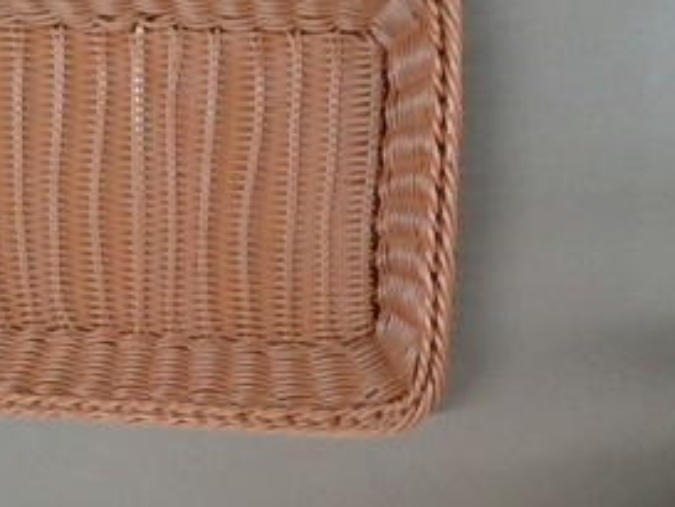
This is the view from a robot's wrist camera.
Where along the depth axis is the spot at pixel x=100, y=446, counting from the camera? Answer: 56.7 centimeters
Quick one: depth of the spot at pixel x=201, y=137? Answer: 54.0 centimeters
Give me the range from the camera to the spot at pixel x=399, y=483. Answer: 56.1 centimeters
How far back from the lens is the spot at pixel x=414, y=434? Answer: 55.7 centimeters
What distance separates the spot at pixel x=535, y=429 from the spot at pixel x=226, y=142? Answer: 24.2 centimeters
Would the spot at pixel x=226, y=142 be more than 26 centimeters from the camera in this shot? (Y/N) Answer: Y
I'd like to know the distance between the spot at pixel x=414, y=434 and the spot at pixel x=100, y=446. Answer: 18.8 centimeters
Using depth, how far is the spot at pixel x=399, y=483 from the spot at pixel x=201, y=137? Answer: 23.1 centimeters
